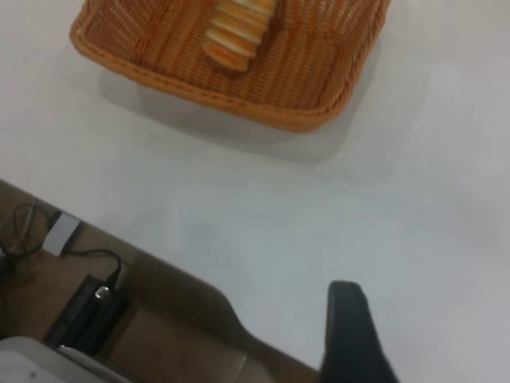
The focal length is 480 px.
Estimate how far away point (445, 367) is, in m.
0.437
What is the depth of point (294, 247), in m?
0.487
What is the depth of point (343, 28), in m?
0.549
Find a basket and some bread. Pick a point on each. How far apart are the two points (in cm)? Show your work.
Basket: at (301, 77), depth: about 54.7 cm
Bread: at (236, 31), depth: about 51.5 cm
Gap in the image plane: about 8.3 cm
Depth gap = 54.7 - 51.5 = 3.2 cm
Total distance = sqrt(gap in the image plane^2 + depth gap^2) = sqrt(8.3^2 + 3.2^2) = 8.9 cm
